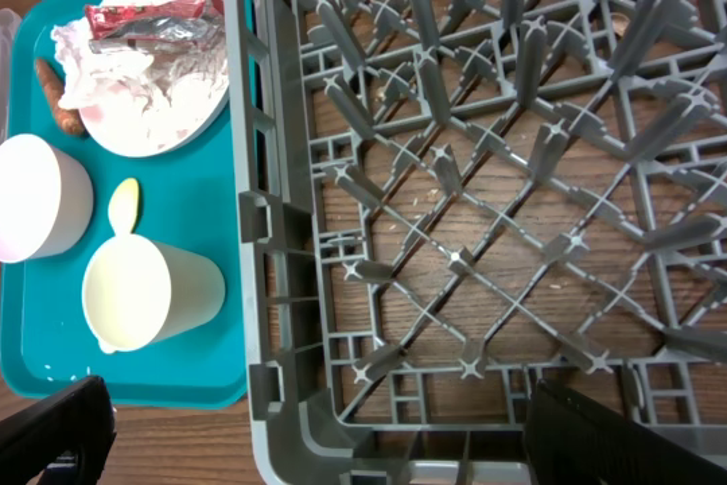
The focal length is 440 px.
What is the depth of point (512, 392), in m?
0.269
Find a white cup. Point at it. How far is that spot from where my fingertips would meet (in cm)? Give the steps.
Where the fingertips would meet: pixel (316, 400), depth ≈ 9.5 cm
White cup: pixel (35, 194), depth ≈ 44.5 cm
Ahead = object depth − fingertip depth = 44.5 − 9.5 = 35.0 cm
Right of the fingertips ≈ -29.0 cm
Down from the fingertips ≈ -8.2 cm
Total distance = √(ahead² + right² + down²) = √(35.0² + (-29.0)² + (-8.2)²) = 46.2 cm
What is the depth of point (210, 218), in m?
0.375
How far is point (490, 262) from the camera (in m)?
0.287
